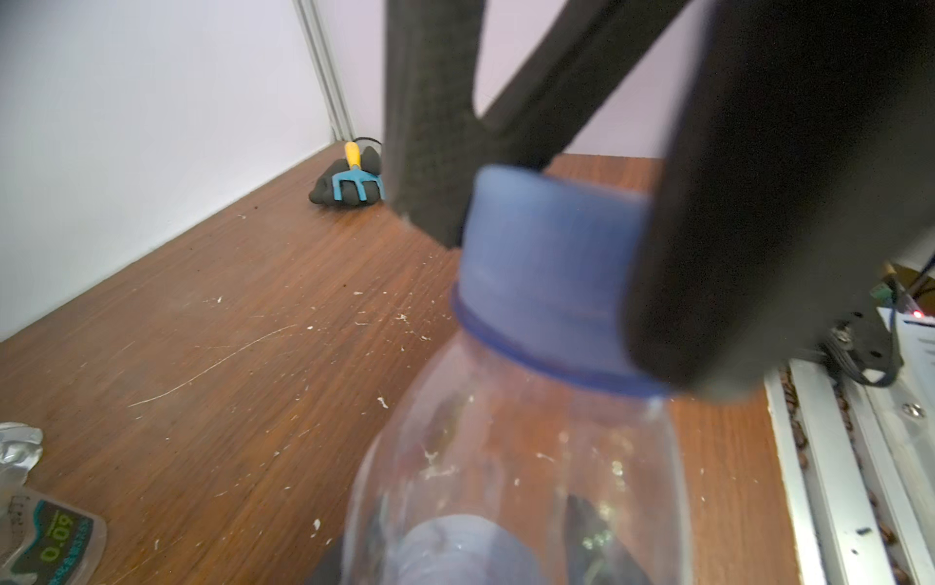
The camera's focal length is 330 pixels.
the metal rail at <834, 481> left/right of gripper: Right.
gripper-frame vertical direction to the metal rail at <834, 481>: Down.
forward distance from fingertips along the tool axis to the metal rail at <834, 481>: 68 millimetres.
